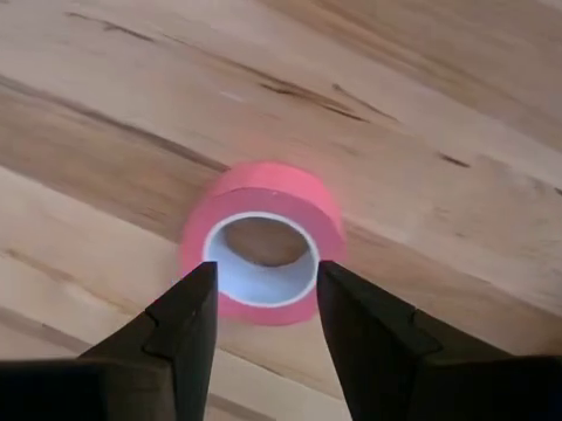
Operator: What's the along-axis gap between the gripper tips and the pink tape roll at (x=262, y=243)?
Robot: 0.051 m in the pointing direction.
